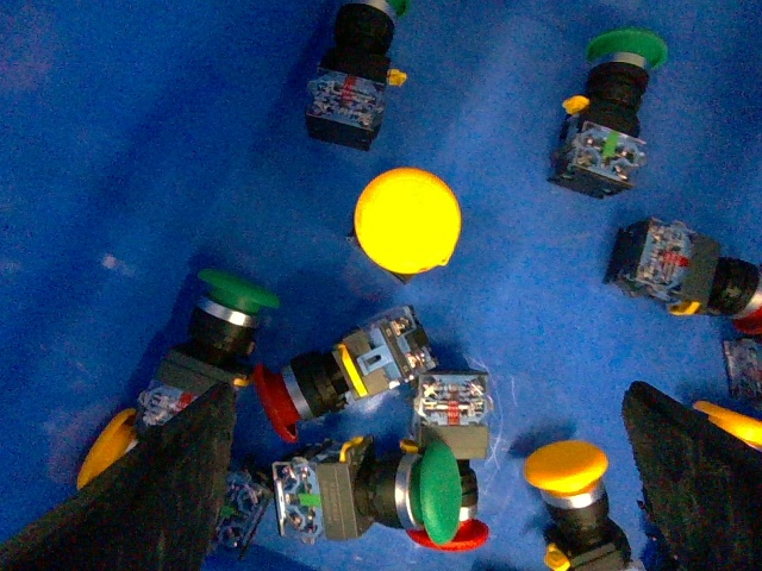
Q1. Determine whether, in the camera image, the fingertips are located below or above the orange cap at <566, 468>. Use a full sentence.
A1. In the camera image, the fingertips are above the orange cap at <566, 468>.

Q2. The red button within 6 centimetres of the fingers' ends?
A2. no

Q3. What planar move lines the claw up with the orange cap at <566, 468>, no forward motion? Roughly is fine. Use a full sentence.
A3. The lateral and vertical move bringing the gripper in line with the orange cap at <566, 468> is 7 centimetres to the right and 10 centimetres down.

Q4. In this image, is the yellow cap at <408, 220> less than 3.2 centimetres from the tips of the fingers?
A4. no

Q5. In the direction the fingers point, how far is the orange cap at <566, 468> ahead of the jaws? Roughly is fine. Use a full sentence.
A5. The approach-axis offset between the TCP and the orange cap at <566, 468> is 6 centimetres.

